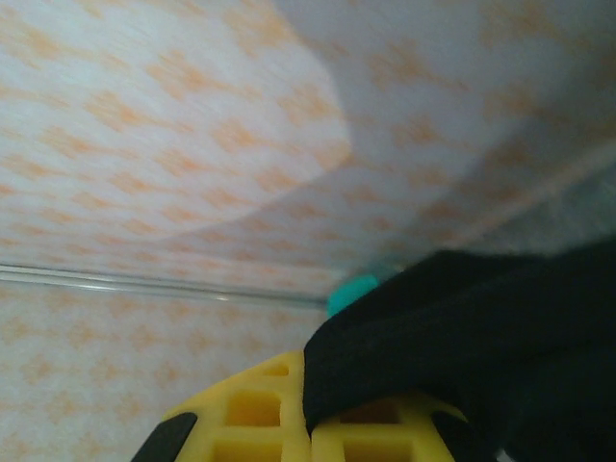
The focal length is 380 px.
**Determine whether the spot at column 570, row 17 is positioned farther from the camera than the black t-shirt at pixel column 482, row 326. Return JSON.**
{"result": true}

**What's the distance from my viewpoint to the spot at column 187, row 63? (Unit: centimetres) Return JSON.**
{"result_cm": 32.5}

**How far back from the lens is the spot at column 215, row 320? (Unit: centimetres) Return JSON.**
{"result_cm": 89.0}

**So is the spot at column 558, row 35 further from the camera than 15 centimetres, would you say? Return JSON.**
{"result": true}

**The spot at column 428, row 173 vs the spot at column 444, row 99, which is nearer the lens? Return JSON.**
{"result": "spot at column 444, row 99"}

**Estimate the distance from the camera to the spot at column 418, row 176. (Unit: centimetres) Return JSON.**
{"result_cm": 48.2}

